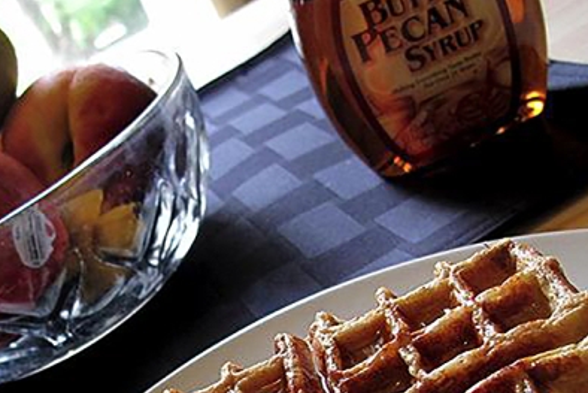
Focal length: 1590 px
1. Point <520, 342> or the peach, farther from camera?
The peach.
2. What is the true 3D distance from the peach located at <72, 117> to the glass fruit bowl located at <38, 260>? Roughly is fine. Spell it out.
Four inches.
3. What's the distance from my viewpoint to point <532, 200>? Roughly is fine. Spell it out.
Twenty-seven inches.
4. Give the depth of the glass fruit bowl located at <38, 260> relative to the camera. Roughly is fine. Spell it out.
Twenty-seven inches.
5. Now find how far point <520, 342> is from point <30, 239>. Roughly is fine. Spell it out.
Ten inches.
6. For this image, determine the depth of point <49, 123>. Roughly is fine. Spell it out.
Twenty-nine inches.
